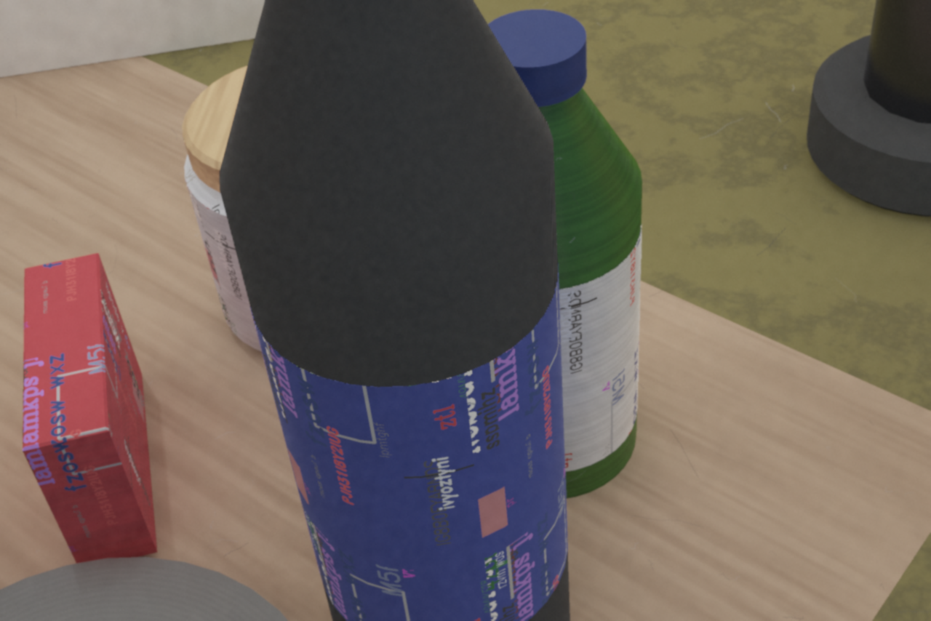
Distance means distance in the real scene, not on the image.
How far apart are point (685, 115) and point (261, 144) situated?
1.240ft

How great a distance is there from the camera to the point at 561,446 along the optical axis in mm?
347

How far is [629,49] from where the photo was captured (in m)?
0.655

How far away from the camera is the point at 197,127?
1.531ft

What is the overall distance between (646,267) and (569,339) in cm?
14.7

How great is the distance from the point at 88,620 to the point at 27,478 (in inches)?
3.22

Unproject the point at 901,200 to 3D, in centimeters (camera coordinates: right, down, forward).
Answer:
(18.2, -4.6, 53.9)

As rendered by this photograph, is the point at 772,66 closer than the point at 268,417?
No

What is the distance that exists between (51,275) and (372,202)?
9.33 inches

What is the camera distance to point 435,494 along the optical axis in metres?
0.317

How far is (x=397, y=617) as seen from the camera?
1.165ft

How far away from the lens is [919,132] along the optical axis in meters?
0.530

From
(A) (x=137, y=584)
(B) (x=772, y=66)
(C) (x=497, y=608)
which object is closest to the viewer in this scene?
(C) (x=497, y=608)

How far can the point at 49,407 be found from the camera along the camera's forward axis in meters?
0.411

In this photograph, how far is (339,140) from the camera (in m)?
0.256

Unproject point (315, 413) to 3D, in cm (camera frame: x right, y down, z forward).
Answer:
(-3.6, 2.4, 30.5)

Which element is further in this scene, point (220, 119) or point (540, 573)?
point (220, 119)
